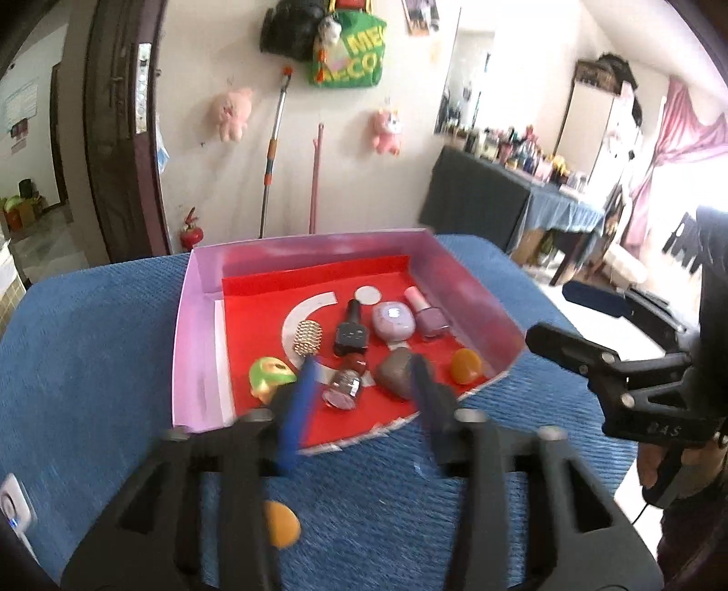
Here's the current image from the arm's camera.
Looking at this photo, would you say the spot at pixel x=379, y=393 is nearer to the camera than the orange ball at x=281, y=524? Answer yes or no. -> No
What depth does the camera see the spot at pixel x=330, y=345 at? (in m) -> 0.295
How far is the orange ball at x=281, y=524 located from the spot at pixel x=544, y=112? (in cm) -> 255.9
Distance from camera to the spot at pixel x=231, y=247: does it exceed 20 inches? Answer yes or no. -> No
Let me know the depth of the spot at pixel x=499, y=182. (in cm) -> 114.7
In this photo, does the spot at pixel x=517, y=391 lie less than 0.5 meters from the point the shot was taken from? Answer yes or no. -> Yes
